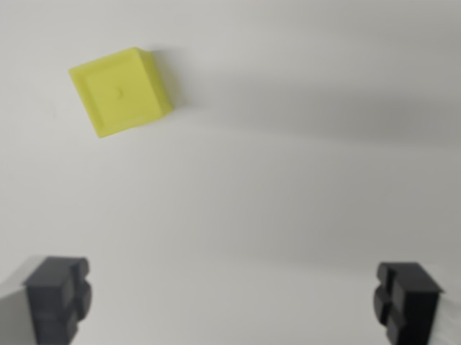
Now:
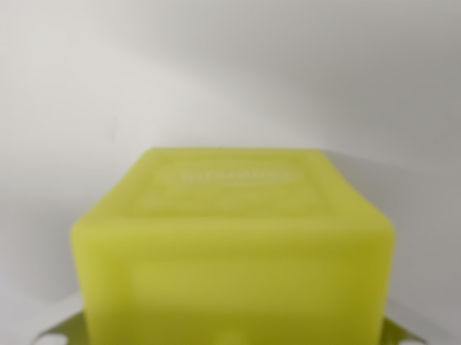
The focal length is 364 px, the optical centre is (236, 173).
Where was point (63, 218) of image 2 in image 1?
[75, 106]
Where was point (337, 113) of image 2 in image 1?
[149, 35]
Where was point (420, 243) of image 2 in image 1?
[199, 72]
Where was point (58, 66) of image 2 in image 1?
[57, 51]
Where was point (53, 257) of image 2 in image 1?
[76, 122]
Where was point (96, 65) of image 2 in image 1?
[68, 47]
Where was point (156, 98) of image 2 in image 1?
[90, 51]
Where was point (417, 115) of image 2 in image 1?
[175, 27]
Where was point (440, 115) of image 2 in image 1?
[182, 24]
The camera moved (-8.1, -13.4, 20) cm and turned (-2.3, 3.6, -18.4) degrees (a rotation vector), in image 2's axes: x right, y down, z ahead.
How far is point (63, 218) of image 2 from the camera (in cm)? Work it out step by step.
In image 1: (75, 106)
Lens distortion: small
Without the rotation = (75, 106) rotated by (2.3, -3.6, 18.4) degrees = (79, 36)
Disparity in y = 36 − 218 = -182 px
Pixels from centre = 36 − 173 = -137 px
Depth = (focal length × move down − pixels from centre × move ahead) ÷ disparity = (364 × (-13.4) − (-137) × 20) ÷ (-182) = (-4877.6 − (-2740)) ÷ (-182) = -2137.6 ÷ (-182) = 11.7 cm
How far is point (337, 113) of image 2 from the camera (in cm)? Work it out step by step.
In image 1: (149, 35)
Lens distortion: small
Without the rotation = (149, 35) rotated by (2.3, -3.6, 18.4) degrees = (175, -9)
Disparity in x = 175 − 337 = -162 px
Pixels from centre = 175 − 236 = -61 px
Depth = (focal length × move right − pixels from centre × move ahead) ÷ disparity = (364 × (-8.1) − (-61) × 20) ÷ (-162) = (-2948.4 − (-1220)) ÷ (-162) = -1728.4 ÷ (-162) = 10.7 cm
